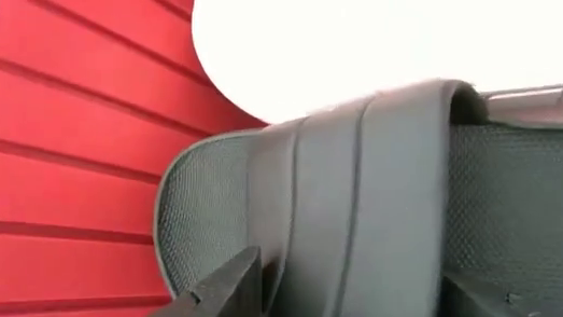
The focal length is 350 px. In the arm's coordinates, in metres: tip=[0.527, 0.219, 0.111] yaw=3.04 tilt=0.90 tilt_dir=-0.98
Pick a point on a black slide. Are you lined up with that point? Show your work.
Black slide: pixel (367, 216)
Where the gripper would land if lowered straight down: (337, 258)
Gap right in the image: about 0.019 m
Gap up in the image: about 0.008 m
Image right, in the arm's axes = (cos(yaw), sin(yaw)) = (cos(3.04), sin(3.04)) = (-0.995, 0.101)
Image up, in the arm's axes = (-sin(yaw), cos(yaw)) = (-0.101, -0.995)
Move = gap right * image right + gap up * image up = 0.019 * (-0.995, 0.101) + 0.008 * (-0.101, -0.995) = (-0.020, -0.006) m
Goal = tip + move = (0.527, 0.219) + (-0.020, -0.006) = (0.507, 0.213) m
Length of the move = sqrt((-0.020)^2 + (-0.006)^2) = 0.021 m
Lined up (within 0.02 m)? 0.021 >= 0.02, so no
